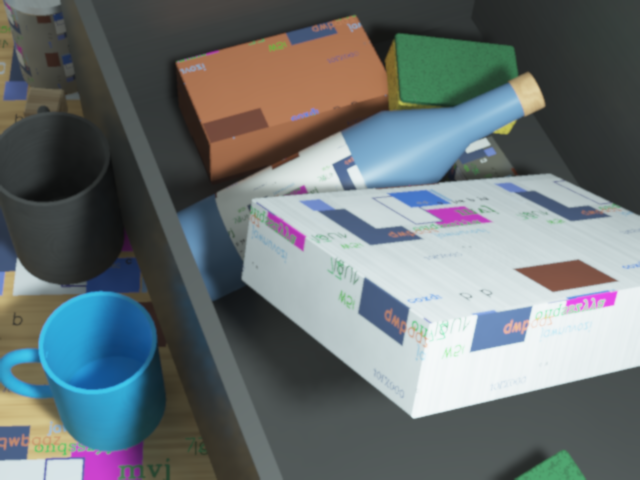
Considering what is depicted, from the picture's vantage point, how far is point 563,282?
0.69m

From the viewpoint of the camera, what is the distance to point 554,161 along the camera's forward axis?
1.02 m

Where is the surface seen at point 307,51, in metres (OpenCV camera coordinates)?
(-0.011, -0.165, 0.995)

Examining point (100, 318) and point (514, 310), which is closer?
point (514, 310)

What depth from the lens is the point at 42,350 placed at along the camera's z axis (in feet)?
2.59

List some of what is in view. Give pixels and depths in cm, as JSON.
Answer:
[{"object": "mug", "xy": [54, 173], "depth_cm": 94.9}, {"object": "sponge", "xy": [445, 72], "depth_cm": 95.2}]

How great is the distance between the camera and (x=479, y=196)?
32.56 inches

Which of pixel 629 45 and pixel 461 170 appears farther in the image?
pixel 461 170

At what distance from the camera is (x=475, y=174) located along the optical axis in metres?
0.97

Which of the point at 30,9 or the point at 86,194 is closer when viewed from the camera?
the point at 86,194

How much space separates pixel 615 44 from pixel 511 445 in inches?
12.62

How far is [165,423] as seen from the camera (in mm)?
866

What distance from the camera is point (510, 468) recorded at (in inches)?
33.62

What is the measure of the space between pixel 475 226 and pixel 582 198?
0.14 metres

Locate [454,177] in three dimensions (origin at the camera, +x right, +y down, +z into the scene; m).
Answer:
(0.117, -0.054, 0.985)

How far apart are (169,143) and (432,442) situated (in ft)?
1.18

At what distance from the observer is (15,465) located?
842mm

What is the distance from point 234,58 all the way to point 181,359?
29.1cm
